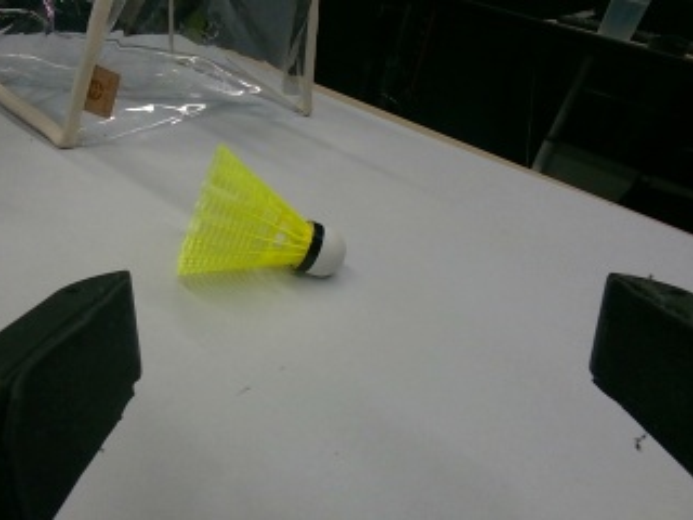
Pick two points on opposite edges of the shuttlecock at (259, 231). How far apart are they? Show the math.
Actual size ~ 8.1 cm
Edges: (195, 208), (343, 261)
Size in pixels = sqrt((343 - 195)**2 + (261 - 208)**2) = 157 px
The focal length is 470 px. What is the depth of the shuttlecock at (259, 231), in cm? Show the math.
Distance = focal length * actual size / size in pixels = 470 * 8.1 / 157 = 24.2 cm
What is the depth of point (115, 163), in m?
0.317
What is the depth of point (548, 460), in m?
0.181
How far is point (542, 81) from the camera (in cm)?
153.6
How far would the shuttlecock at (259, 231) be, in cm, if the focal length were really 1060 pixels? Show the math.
Distance = focal length * actual size / size in pixels = 1060 * 8.1 / 157 = 54.7 cm
